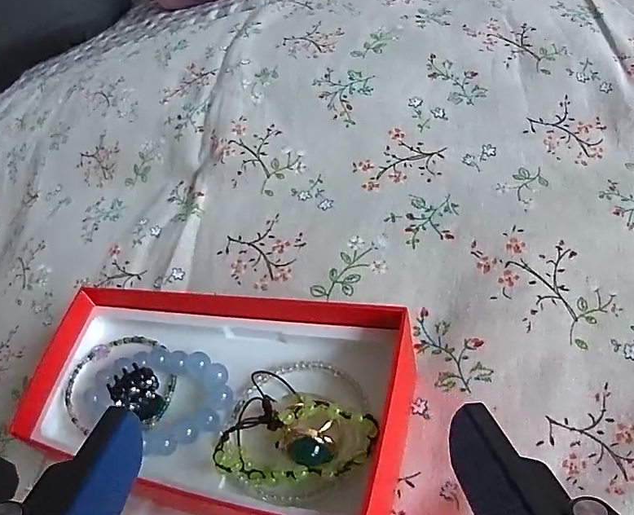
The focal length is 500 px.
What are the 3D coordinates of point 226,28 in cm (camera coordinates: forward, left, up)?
(45.7, 8.8, 22.9)

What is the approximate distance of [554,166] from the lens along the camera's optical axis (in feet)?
0.936

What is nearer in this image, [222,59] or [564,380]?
[564,380]

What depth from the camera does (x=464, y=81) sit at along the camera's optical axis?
332mm

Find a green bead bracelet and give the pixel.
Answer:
[296,478]

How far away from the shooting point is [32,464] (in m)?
0.245

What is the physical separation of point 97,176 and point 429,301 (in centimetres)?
31.6

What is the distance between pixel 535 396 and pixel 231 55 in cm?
35.8

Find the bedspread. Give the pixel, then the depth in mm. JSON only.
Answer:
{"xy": [622, 238], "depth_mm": 241}

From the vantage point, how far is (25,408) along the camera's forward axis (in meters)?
0.213

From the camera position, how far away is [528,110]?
310mm

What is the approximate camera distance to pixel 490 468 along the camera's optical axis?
0.088 metres

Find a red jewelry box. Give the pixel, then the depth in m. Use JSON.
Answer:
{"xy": [381, 490], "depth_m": 0.168}

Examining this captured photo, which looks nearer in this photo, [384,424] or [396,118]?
[384,424]

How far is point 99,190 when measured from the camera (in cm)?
40.9

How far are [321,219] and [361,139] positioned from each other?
0.228ft

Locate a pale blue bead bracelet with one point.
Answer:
(206, 370)

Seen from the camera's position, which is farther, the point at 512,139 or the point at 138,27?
the point at 138,27

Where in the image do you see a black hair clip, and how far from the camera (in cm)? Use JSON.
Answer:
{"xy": [137, 390], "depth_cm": 21.4}

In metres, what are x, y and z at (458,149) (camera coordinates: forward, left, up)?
(0.312, -0.092, 0.070)

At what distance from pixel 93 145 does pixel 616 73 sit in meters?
0.439

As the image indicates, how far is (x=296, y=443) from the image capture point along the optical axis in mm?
181
